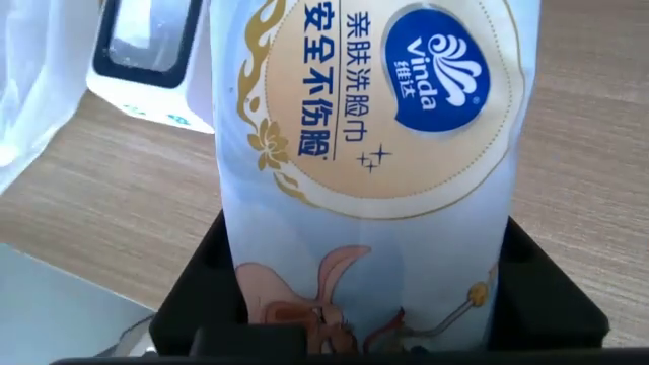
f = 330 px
Please estimate how far the spot at pixel (24,154) lies from the spot at pixel (147,94).
[A] 10cm
[B] 15cm
[C] 39cm
[D] 24cm
[B]
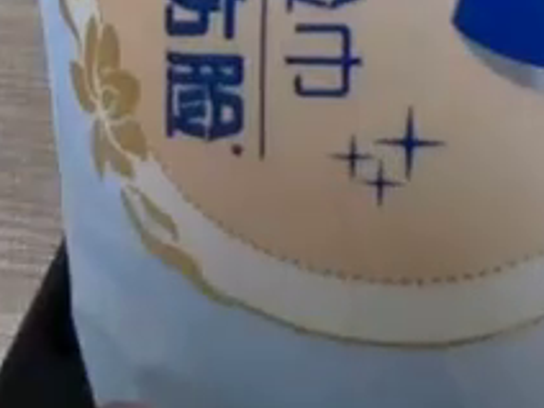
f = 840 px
Please estimate how far the spot at pixel (21,142) lies from the spot at pixel (3,196). Report lengths in centimetres. Roughly is fine.
1cm
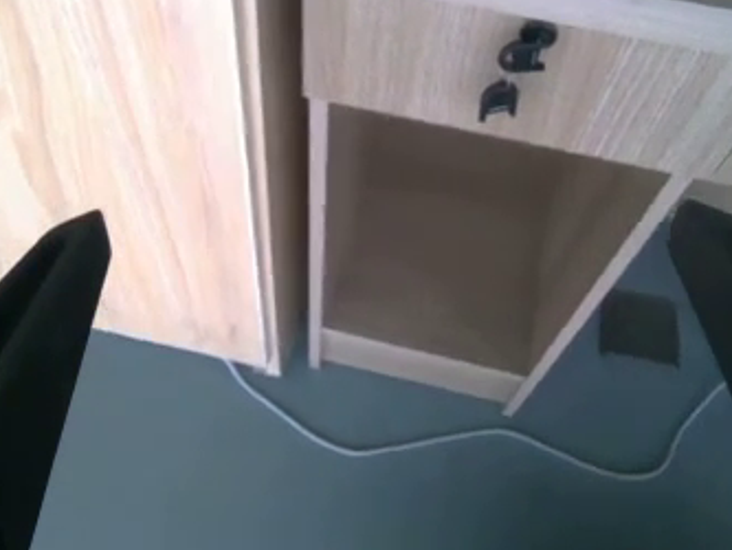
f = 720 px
Please estimate how far the spot at pixel (170,34) lies from the drawer lock at pixel (515,62).
[A] 145cm
[B] 22cm
[C] 41cm
[D] 77cm
[B]
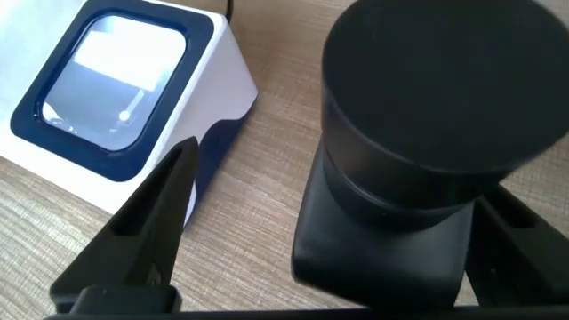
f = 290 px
Please estimate how far the spot at pixel (203,109) lies from the white barcode scanner at pixel (116,98). Report lengths in centimetres. Roughly is fine.
4cm
